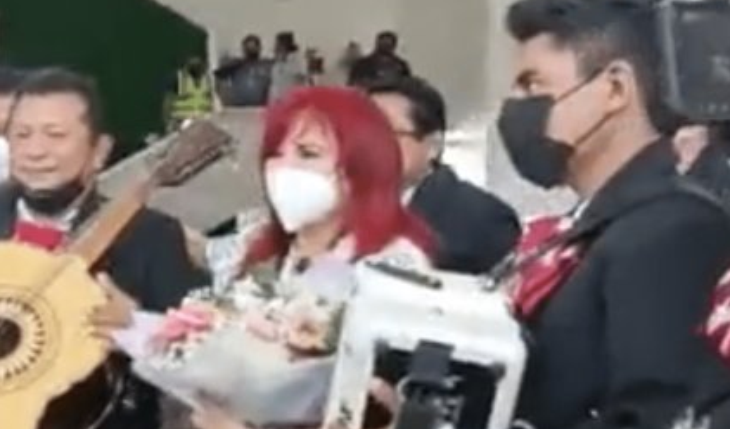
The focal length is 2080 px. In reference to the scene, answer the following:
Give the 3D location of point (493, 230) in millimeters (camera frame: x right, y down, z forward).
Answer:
(297, 38, 4820)

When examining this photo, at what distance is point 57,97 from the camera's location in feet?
11.7

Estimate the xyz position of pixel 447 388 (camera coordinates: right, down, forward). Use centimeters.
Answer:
(9, 20, 234)

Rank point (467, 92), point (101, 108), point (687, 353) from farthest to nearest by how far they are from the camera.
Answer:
point (467, 92)
point (101, 108)
point (687, 353)

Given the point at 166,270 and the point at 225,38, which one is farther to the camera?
the point at 225,38

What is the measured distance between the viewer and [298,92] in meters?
3.01

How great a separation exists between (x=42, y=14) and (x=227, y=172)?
11.3 feet

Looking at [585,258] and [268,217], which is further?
[268,217]

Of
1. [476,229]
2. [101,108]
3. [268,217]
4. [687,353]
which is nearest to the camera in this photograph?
[687,353]

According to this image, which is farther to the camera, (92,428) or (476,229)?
(476,229)

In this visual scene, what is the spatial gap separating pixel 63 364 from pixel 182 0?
40.2 ft

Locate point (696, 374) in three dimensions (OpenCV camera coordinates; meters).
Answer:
(0.34, 0.16, 2.14)

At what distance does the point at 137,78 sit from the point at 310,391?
12.3m

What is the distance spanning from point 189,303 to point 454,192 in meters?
2.09

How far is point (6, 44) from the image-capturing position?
14.8 meters

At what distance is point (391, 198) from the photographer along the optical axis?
2.98 meters

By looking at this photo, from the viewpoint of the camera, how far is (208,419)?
2.81 meters

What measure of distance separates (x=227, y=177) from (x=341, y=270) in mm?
9200

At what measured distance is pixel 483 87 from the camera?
12473 millimetres

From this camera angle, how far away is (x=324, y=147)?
9.74 ft

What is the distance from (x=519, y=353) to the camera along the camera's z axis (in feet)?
7.68

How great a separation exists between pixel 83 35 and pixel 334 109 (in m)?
12.1

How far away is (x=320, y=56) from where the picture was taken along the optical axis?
14411mm
